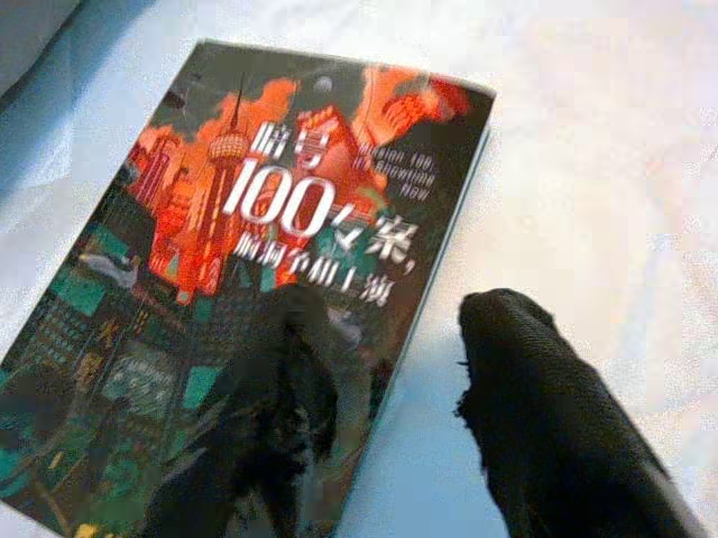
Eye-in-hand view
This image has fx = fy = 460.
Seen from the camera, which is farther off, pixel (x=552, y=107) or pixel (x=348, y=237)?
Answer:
Pixel (x=552, y=107).
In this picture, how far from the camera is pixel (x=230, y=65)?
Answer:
21.0 cm.
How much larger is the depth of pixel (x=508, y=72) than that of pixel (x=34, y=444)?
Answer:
4.2 cm.
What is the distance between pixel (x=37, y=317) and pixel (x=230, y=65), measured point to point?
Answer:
13.6 cm.
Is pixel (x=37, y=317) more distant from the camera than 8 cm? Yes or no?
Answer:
Yes.
